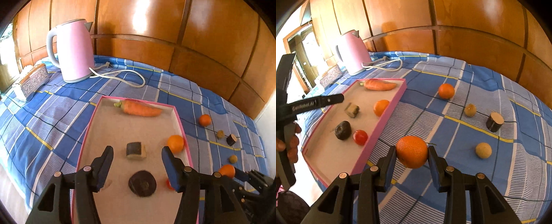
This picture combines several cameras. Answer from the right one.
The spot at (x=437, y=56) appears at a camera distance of 15.8 in.
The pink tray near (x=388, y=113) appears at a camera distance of 8.4 in.
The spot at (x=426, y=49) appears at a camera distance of 16.0 in.
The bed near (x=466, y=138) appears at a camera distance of 6.8 in.
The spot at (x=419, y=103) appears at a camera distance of 9.7 in.
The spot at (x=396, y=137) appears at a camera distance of 7.6 in.
